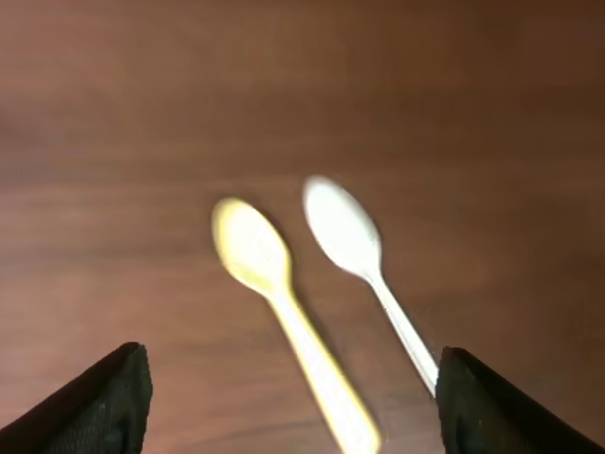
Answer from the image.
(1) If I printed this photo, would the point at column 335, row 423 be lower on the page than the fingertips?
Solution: Yes
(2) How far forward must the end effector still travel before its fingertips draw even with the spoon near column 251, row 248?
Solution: 15.2 cm
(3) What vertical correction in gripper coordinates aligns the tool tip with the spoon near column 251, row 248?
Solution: Down 6.1 cm
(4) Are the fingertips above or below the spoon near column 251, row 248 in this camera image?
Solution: Below
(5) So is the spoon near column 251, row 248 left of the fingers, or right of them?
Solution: Left
